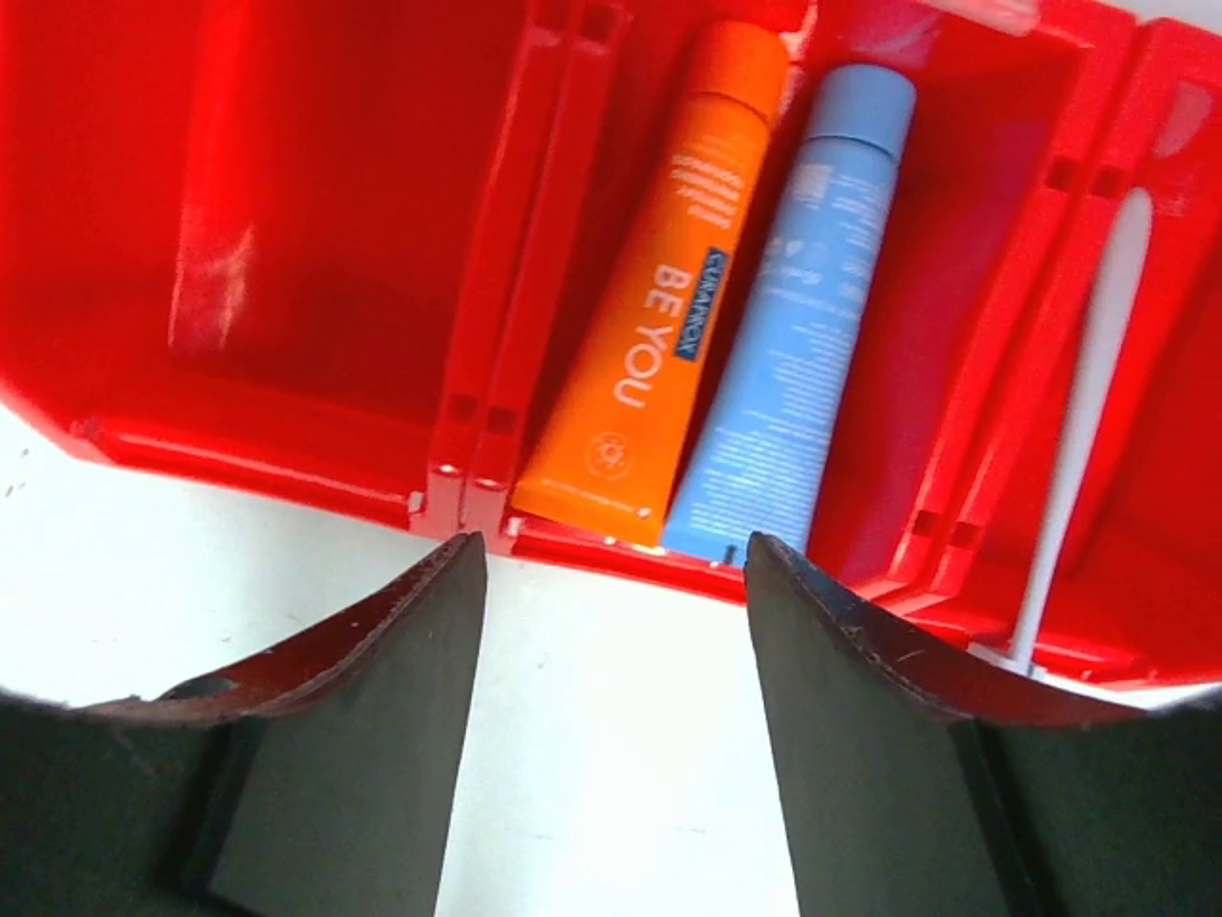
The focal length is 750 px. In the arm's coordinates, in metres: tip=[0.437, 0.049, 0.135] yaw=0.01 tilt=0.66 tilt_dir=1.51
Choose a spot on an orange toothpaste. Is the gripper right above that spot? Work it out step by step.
Orange toothpaste: pixel (604, 463)
Where the gripper would land: (603, 469)
Error right in the image ≈ 0.000 m
Error up in the image ≈ 0.002 m
Image right, in the arm's axes = (cos(yaw), sin(yaw)) = (cos(0.01), sin(0.01)) = (1.000, 0.010)
Image up, in the arm's axes = (-sin(yaw), cos(yaw)) = (-0.010, 1.000)
Move = error right * image right + error up * image up = 0.000 * (1.000, 0.010) + 0.002 * (-0.010, 1.000) = (0.000, 0.002) m
Target = tip + move = (0.437, 0.049) + (0.000, 0.002) = (0.437, 0.051) m
Distance to move = sqrt(0.000^2 + 0.002^2) = 0.002 m
Lined up (within 0.02 m)? 0.002 < 0.02, so yes
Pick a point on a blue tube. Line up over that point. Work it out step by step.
Blue tube: pixel (753, 476)
Where the gripper would land: (603, 469)
Error right in the image ≈ 0.045 m
Error up in the image ≈ -0.005 m
Image right, in the arm's axes = (cos(yaw), sin(yaw)) = (cos(0.01), sin(0.01)) = (1.000, 0.010)
Image up, in the arm's axes = (-sin(yaw), cos(yaw)) = (-0.010, 1.000)
Move = error right * image right + error up * image up = 0.045 * (1.000, 0.010) + (-0.005) * (-0.010, 1.000) = (0.045, -0.005) m
Target = tip + move = (0.437, 0.049) + (0.045, -0.005) = (0.482, 0.044) m
Distance to move = sqrt(0.045^2 + (-0.005)^2) = 0.045 m
Lined up to begin with (within 0.02 m)? 0.045 >= 0.02, so no
